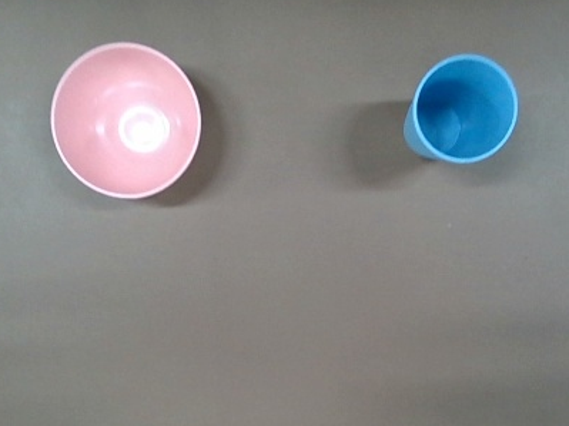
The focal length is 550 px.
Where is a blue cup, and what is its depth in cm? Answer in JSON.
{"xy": [464, 113], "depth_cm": 51.9}
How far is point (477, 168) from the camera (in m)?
0.542
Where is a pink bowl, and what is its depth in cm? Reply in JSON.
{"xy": [124, 114], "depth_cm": 53.5}
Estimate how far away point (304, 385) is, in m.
0.570
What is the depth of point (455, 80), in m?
0.473
